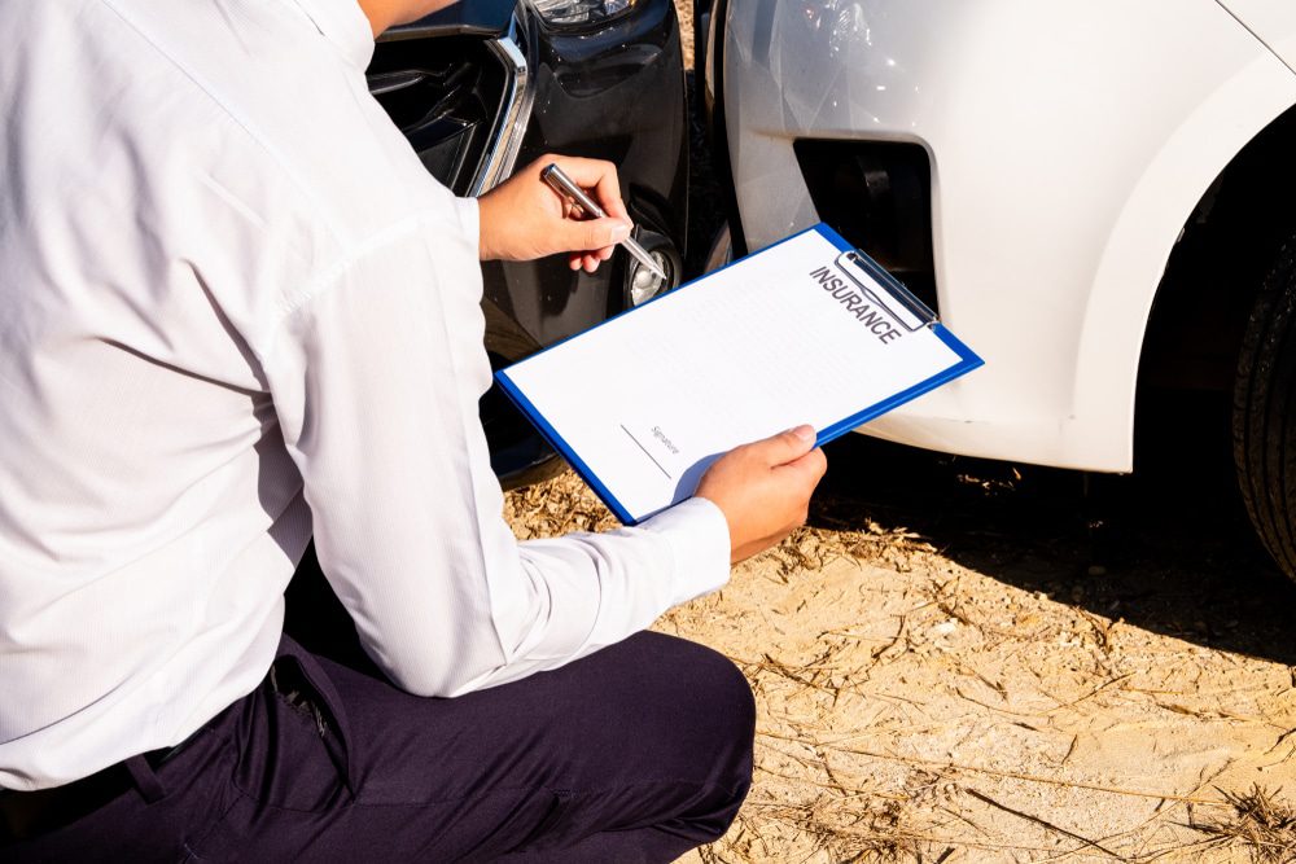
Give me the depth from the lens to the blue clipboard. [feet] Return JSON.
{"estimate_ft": 5.9}
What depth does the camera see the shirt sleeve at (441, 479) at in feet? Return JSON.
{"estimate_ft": 4.6}
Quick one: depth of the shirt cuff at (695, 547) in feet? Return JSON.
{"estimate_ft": 5.1}
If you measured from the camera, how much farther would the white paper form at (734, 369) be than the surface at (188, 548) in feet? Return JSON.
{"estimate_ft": 0.8}
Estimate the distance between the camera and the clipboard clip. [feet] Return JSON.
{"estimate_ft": 5.8}
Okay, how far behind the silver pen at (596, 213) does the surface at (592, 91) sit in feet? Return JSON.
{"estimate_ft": 1.2}
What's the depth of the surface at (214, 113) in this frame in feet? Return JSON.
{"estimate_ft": 4.3}
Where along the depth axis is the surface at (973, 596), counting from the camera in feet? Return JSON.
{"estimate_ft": 7.1}
